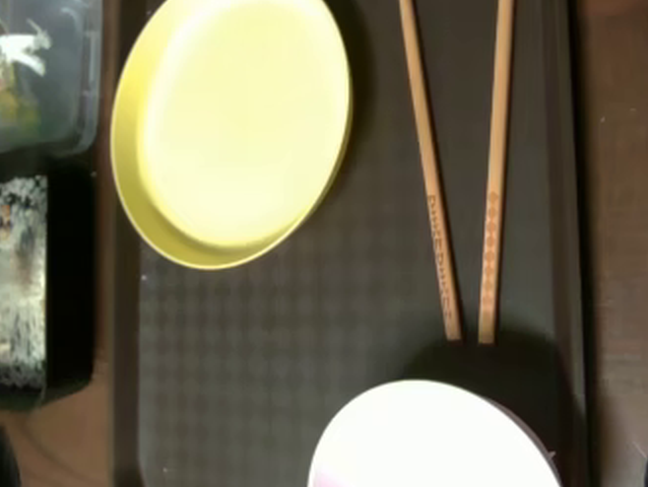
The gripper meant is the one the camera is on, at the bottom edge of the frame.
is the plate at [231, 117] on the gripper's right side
No.
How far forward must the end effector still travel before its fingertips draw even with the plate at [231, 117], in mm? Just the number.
323
